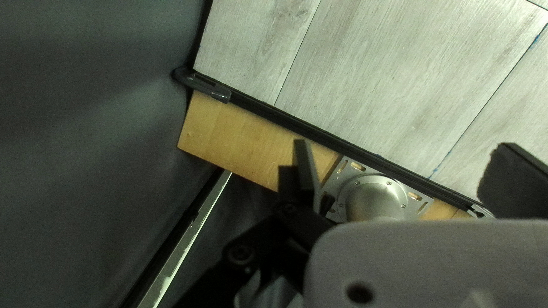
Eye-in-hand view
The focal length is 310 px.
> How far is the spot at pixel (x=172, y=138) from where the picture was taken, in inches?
18.2 inches from the camera.
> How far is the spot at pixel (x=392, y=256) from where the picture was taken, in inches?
2.9 inches from the camera.
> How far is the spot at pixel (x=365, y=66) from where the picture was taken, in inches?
19.4 inches from the camera.
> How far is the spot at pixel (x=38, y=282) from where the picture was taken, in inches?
10.7 inches from the camera.
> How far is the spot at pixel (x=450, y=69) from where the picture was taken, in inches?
18.7 inches from the camera.
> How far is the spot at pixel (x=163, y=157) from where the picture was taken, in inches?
17.6 inches from the camera.
